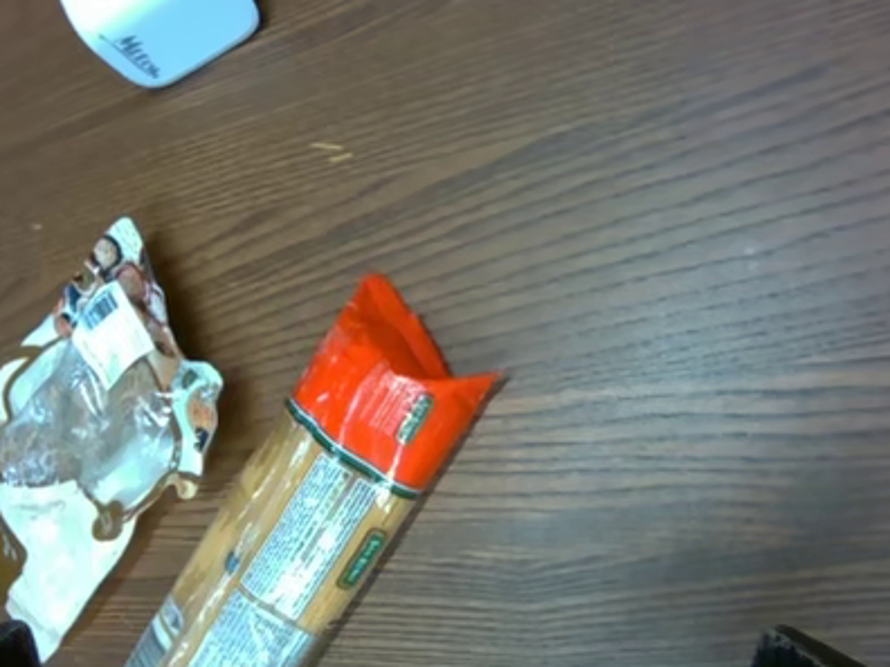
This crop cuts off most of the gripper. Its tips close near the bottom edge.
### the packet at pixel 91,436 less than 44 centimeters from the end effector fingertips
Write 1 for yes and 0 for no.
1

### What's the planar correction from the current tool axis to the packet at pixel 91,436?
16.7 centimeters left; 11.5 centimeters down

